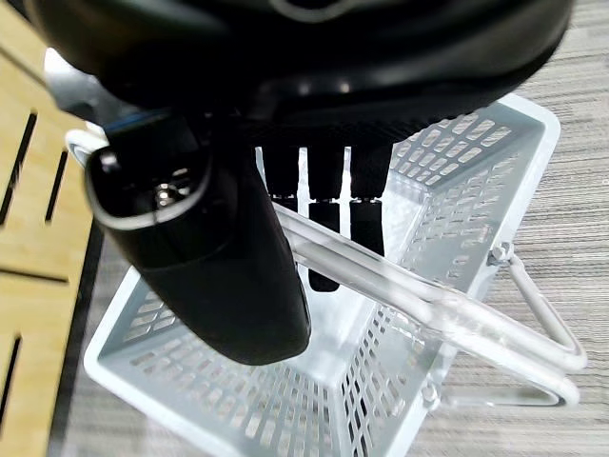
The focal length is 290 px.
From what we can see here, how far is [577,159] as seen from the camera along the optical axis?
0.638 metres

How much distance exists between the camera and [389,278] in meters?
0.108

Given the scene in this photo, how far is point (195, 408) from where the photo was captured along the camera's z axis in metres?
0.248

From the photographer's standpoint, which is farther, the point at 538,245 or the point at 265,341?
the point at 538,245

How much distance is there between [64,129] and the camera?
69.7 centimetres

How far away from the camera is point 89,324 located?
0.709m

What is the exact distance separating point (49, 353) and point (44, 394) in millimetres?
79

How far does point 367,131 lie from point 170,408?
0.269 meters

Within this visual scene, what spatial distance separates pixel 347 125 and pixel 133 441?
864mm

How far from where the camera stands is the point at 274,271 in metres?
0.068

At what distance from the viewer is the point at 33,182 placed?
0.610 meters

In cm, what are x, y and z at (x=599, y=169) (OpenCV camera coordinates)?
(65.1, -14.8, 61.9)

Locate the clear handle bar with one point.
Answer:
[419, 300]

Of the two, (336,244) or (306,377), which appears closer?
(336,244)

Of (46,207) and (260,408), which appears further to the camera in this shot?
(46,207)

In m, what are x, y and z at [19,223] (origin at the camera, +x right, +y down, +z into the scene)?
(-0.575, -0.029, 0.574)

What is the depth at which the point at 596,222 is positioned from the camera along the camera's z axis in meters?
0.589

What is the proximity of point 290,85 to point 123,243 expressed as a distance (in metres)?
0.041
